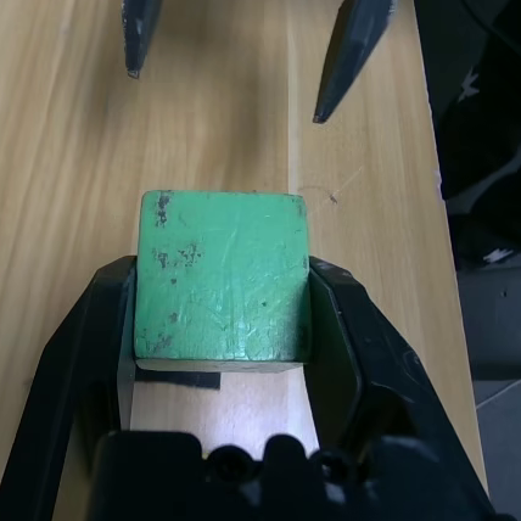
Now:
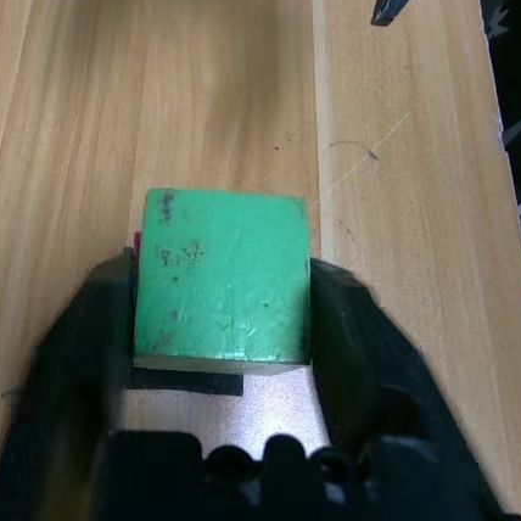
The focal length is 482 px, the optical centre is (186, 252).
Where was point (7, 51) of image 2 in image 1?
[37, 105]
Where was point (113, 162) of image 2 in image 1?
[120, 198]
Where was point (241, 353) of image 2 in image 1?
moved
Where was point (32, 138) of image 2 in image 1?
[54, 176]
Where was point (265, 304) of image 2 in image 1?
moved
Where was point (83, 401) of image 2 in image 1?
on the gripper
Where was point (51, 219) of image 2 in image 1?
[68, 242]
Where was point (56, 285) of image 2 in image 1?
[70, 295]
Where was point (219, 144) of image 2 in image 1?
[207, 186]
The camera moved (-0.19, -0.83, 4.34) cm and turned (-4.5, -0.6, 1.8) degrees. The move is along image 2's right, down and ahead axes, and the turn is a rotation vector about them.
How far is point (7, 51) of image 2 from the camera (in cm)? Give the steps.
In image 1: (37, 105)
Lens distortion: small
Without the rotation = (37, 105) rotated by (4.5, 0.6, -1.8) degrees = (33, 68)
Shift in x = 33 - 7 = 26 px
Pixels from centre = 33 - 186 = -153 px
Depth = (focal length * move right - pixels from centre * move ahead) / shift = (482 * (-0.19) - (-153) * 4.34) / 26 = (-91.58 - (-664.02)) / 26 = 572.44 / 26 = 22.0 cm
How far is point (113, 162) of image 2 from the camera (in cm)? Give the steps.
In image 1: (120, 198)
Lens distortion: small
Without the rotation = (120, 198) rotated by (4.5, 0.6, -1.8) degrees = (122, 161)
Shift in x = 122 - 113 = 9 px, too small to triangulate
Estimated depth ≈ 20.3 cm
